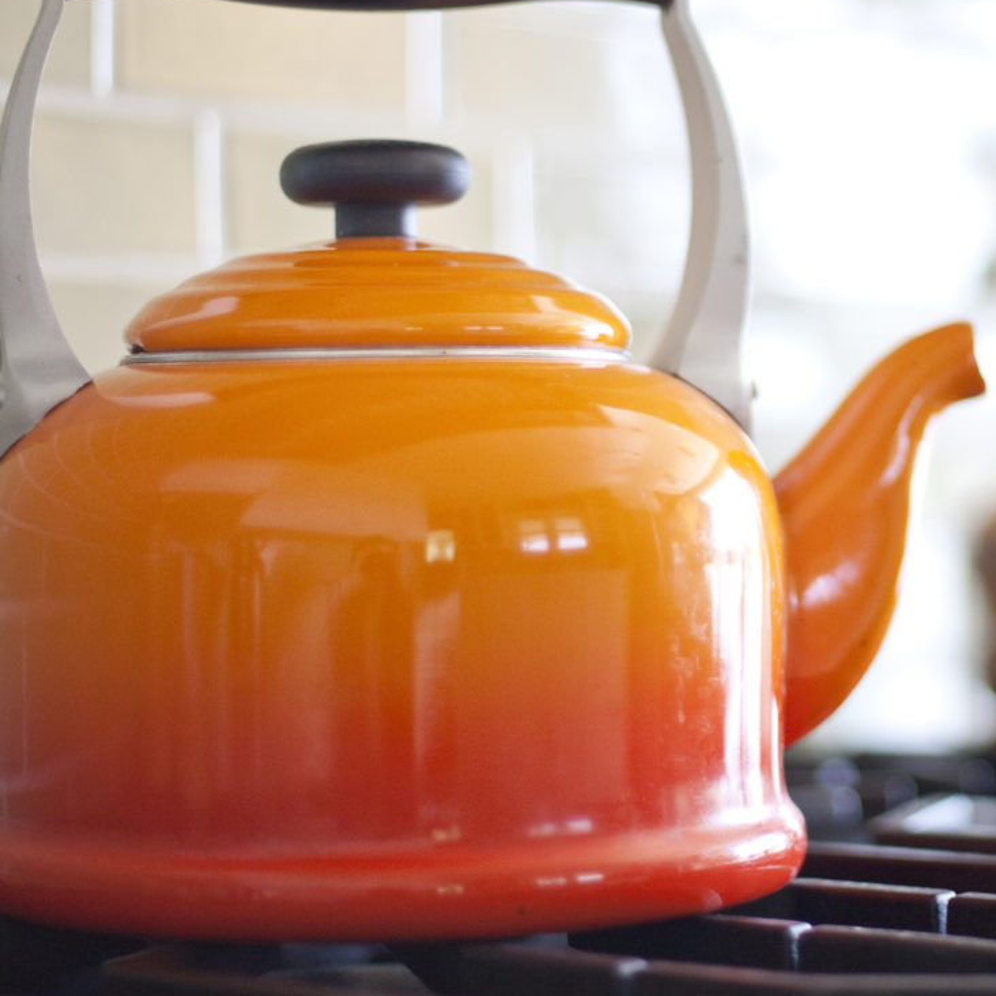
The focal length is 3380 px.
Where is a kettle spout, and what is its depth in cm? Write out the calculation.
Location: (856, 519)
Opposite edges: (787, 739), (936, 329)
Apparent span = √((936 − 787)² + (739 − 329)²) = 436 px
True span ≈ 10.9 cm
Distance = focal length × true span / apparent span = 3380 × 10.9 / 436 = 84.5 cm
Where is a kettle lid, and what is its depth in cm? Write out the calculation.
Location: (374, 274)
Opposite edges: (144, 305), (607, 300)
Apparent span = √((607 − 144)² + (305 − 300)²) = 463 px
True span ≈ 10.8 cm
Distance = focal length × true span / apparent span = 3380 × 10.8 / 463 = 78.8 cm
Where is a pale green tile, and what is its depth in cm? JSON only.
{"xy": [65, 177], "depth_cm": 98.1}
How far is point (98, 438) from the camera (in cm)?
76.1
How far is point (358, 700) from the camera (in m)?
0.729
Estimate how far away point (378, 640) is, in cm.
73.0
